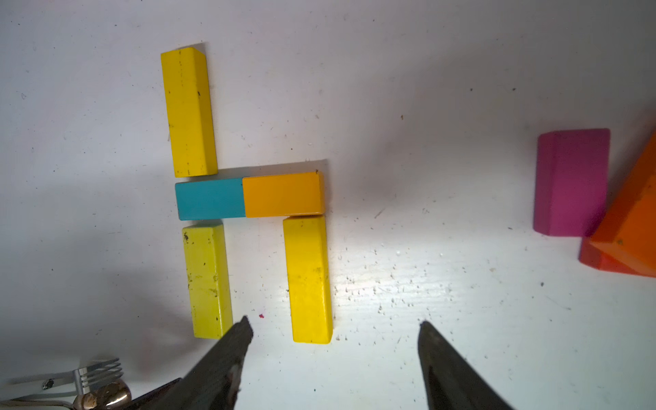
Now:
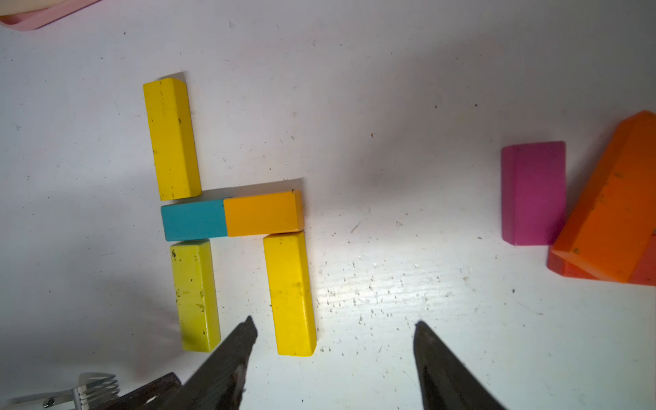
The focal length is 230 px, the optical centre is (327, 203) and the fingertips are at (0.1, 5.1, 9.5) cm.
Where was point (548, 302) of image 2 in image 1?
[577, 296]
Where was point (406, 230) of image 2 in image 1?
[433, 218]
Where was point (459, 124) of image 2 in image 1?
[493, 109]
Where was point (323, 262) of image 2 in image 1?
[344, 248]
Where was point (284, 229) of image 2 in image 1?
[306, 212]
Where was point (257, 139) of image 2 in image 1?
[279, 117]
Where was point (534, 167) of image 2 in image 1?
[575, 155]
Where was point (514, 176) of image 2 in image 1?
[551, 164]
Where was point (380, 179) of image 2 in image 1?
[408, 164]
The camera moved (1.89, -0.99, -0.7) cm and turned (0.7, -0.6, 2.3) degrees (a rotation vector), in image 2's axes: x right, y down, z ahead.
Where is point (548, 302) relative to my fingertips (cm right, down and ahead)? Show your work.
In image 1: (577, 296)
Lens distortion: small
With the camera's turn undone = (577, 296) rotated by (-0.7, 0.6, -2.3) degrees = (587, 290)
Shift in x = 587 - 548 = 39 px
Pixels from centre = 587 - 327 = 260 px
Depth = (focal length * move right - pixels from centre * move ahead) / shift = (230 * 1.89 - 260 * (-0.7)) / 39 = (434.7 - (-182)) / 39 = 616.7 / 39 = 15.8 cm
Right of the camera ≈ 15.2 cm
Down from the camera ≈ 6.3 cm
From the fingertips = (right, down, depth) - fingertips = (15.2, 6.3, 15.8) - (0.1, 5.1, 9.5) = (15.1, 1.2, 6.3) cm
Between the fingers? no
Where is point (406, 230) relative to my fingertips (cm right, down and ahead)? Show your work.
In image 1: (433, 218)
Lens distortion: small
With the camera's turn undone = (433, 218) rotated by (-0.7, 0.6, -2.3) degrees = (437, 217)
Shift in x = 437 - 406 = 31 px
Pixels from centre = 437 - 327 = 110 px
Depth = (focal length * move right - pixels from centre * move ahead) / shift = (230 * 1.89 - 110 * (-0.7)) / 31 = (434.7 - (-77)) / 31 = 511.7 / 31 = 16.5 cm
Right of the camera = (x - centre x) * depth / focal length = (406 - 327) * 16.5 / 230 = 5.7 cm
Down from the camera = (y - centre y) * depth / focal length = (230 - 203) * 16.5 / 230 = 1.9 cm
From the fingertips = (right, down, depth) - fingertips = (5.7, 1.9, 16.5) - (0.1, 5.1, 9.5) = (5.6, -3.2, 7.0) cm
Between the fingers? no
